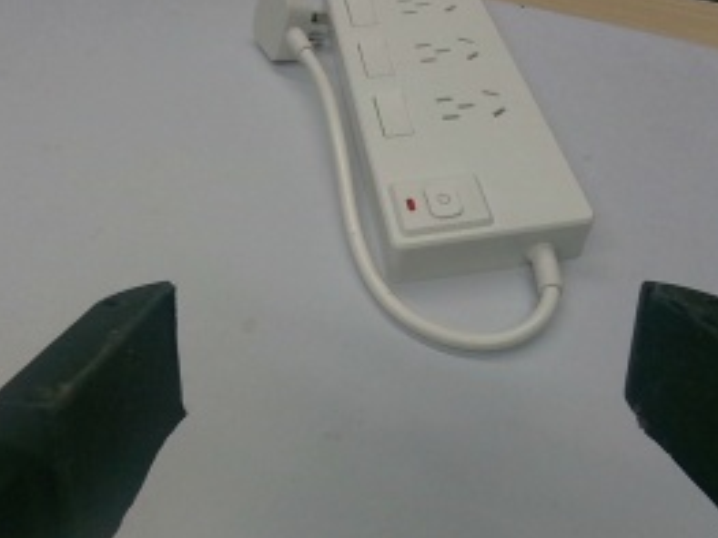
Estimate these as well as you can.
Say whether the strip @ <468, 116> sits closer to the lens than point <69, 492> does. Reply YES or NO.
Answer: NO
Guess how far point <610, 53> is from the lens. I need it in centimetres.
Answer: 34.9 centimetres, roughly.
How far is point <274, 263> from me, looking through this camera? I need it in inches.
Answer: It's about 10.2 inches away.
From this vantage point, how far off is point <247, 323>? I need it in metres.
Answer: Maybe 0.242 metres.
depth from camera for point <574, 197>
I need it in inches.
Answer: It's about 9.8 inches away.
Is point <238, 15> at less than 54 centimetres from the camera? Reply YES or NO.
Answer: YES
